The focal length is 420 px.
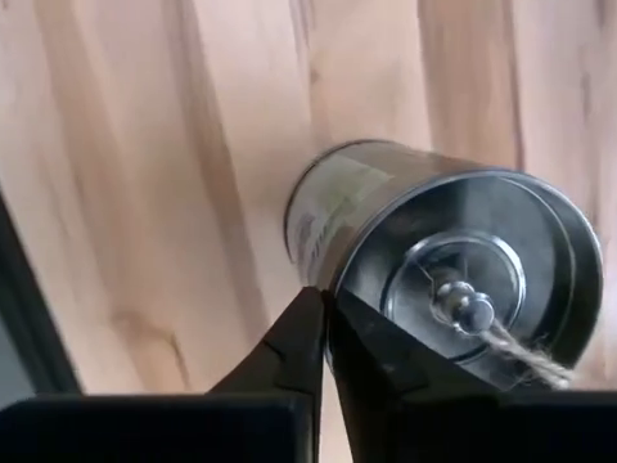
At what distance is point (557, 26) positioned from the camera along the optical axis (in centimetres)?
17.0

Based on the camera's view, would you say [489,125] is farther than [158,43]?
Yes

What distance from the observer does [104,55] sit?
0.148 metres

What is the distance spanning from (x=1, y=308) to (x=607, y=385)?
0.937 ft

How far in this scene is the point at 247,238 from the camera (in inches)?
6.77

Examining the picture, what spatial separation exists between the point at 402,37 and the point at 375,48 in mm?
11

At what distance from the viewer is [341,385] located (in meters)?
0.089

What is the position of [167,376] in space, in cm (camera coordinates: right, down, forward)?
(-6.3, 6.4, 18.2)

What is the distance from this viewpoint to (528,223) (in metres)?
0.115

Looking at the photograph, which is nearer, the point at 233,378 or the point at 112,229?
the point at 233,378

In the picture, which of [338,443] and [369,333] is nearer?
[369,333]

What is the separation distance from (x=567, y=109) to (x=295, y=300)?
15.6cm

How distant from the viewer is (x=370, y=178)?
12.2cm

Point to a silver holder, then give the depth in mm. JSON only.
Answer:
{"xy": [451, 264], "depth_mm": 112}

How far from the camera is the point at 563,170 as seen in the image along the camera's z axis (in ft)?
0.611

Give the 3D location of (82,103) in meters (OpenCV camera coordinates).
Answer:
(-0.084, -0.047, 0.150)

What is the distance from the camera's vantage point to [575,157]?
185 mm

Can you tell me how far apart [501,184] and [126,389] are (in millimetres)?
167
